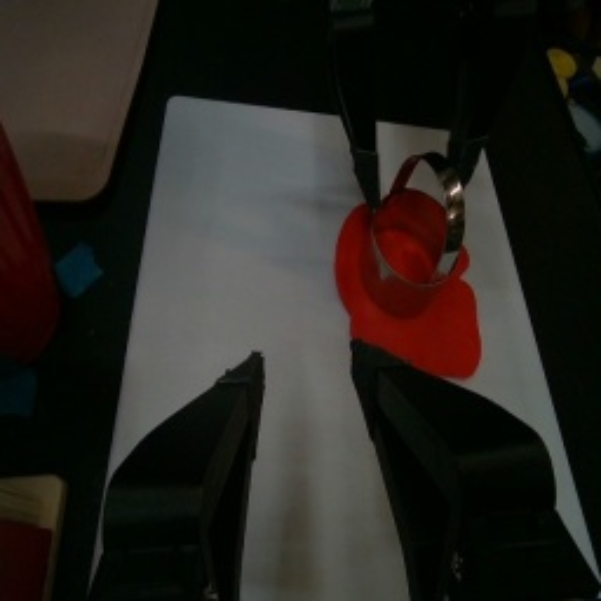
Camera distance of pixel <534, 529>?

69 millimeters

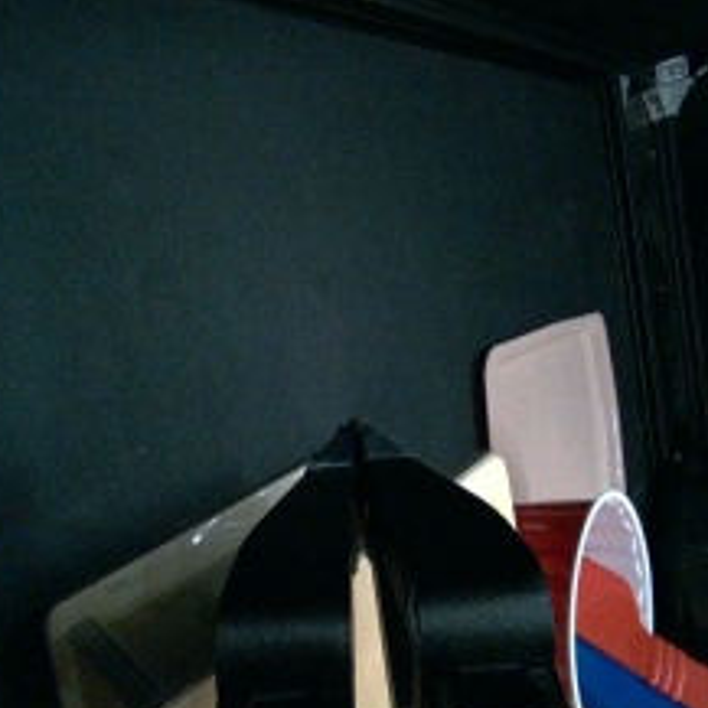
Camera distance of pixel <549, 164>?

446 millimeters

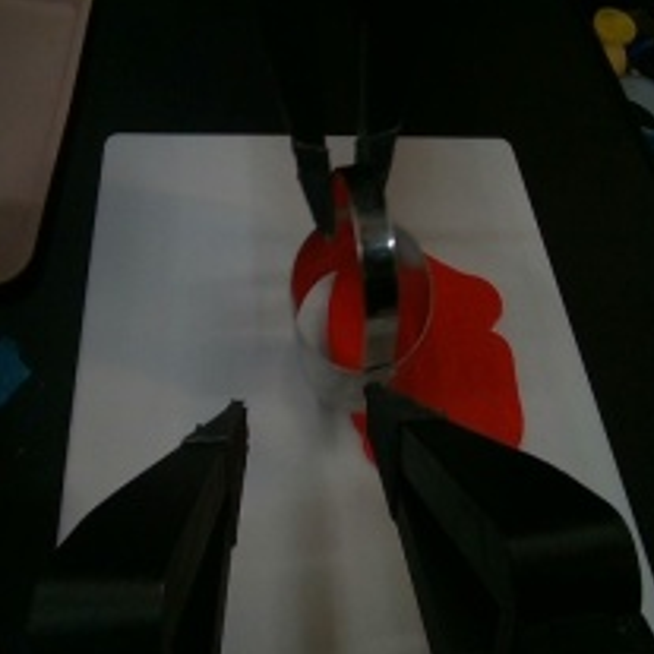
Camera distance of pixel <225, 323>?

252 millimeters

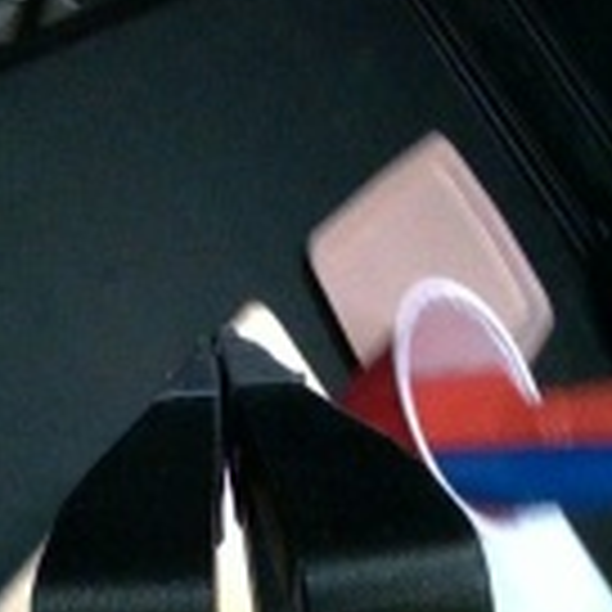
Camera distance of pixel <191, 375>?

123 millimeters

